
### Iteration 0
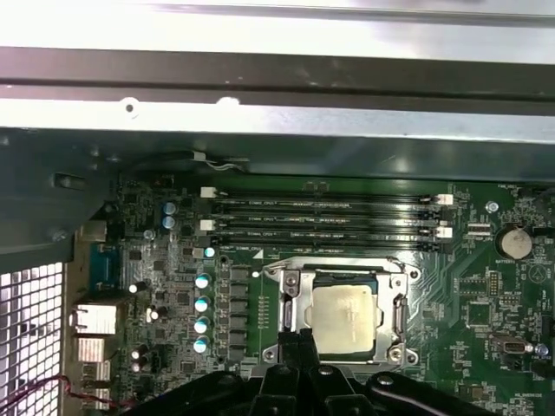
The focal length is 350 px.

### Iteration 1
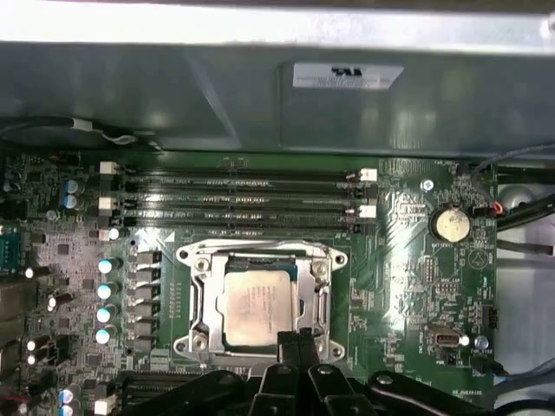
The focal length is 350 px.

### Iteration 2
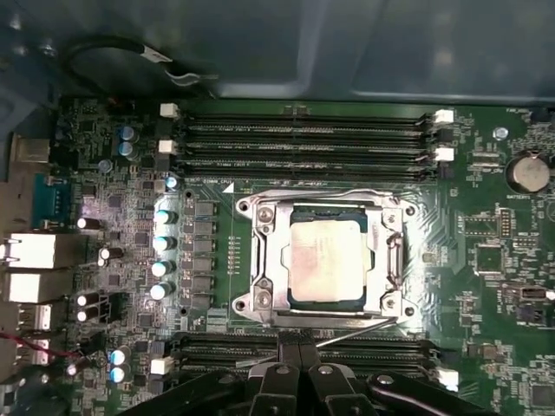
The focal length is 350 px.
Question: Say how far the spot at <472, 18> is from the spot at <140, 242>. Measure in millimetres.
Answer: approx. 187mm

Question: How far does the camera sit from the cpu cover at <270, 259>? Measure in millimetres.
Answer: approx. 188mm

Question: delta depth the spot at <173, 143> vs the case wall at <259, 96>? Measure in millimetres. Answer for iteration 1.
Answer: approx. 83mm

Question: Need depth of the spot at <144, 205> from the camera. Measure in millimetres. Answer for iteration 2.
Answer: approx. 197mm

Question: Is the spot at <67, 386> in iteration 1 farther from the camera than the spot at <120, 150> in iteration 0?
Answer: yes

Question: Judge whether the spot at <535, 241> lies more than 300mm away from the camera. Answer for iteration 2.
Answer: no

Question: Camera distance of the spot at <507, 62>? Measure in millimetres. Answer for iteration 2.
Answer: approx. 155mm

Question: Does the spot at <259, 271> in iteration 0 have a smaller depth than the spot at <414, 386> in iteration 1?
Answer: no

